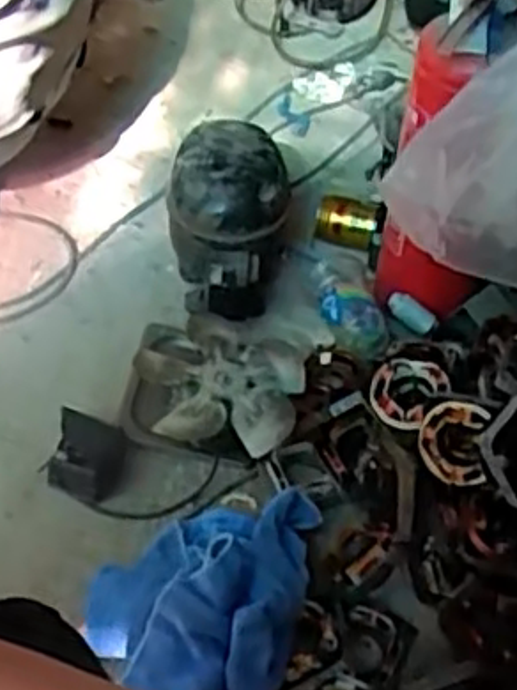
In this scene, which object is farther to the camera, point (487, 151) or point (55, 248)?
point (55, 248)

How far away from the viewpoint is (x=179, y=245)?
118.8 centimetres

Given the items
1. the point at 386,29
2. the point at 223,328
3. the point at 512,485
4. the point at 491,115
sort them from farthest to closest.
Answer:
the point at 386,29
the point at 223,328
the point at 512,485
the point at 491,115

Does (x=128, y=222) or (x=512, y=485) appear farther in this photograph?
(x=128, y=222)

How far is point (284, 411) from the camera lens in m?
1.04

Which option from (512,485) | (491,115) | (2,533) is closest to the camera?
(491,115)

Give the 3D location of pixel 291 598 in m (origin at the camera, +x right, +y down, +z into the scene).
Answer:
(0.029, 0.230, 0.895)

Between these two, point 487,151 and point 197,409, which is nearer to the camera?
point 487,151

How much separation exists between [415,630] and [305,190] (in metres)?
0.61

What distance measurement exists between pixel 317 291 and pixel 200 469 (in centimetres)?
28.9

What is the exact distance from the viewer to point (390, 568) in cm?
93.6

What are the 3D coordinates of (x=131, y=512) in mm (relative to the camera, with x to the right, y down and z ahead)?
(-131, 173, 1020)

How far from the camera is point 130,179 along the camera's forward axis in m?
1.37

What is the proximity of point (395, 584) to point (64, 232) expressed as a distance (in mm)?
643

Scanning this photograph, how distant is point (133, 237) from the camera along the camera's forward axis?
4.238ft

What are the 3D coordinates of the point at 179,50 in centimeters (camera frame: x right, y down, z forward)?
(-12.9, -48.2, 160.6)

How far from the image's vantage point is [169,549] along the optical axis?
37.77 inches

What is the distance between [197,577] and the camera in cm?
89.8

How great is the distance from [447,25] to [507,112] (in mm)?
377

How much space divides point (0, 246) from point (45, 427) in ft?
1.05

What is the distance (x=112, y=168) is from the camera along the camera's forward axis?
1379 mm

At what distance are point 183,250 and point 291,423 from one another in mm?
278

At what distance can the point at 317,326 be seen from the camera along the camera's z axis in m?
1.22
